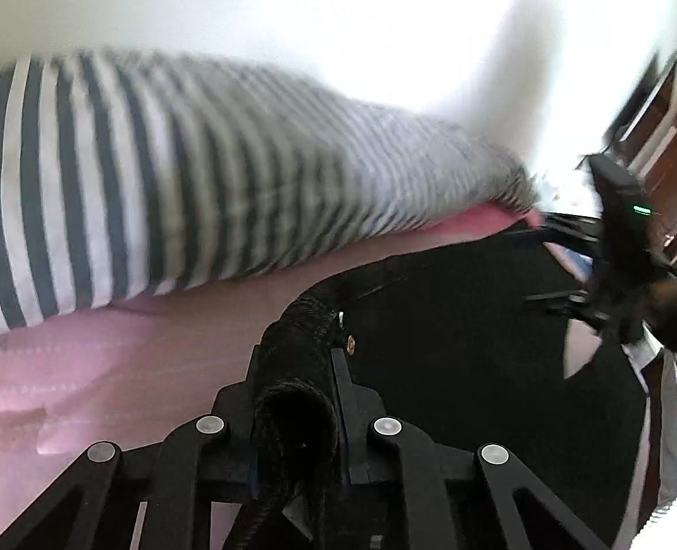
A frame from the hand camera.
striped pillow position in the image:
<63, 197>
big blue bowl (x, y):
no big blue bowl visible
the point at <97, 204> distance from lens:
11 centimetres
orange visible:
N
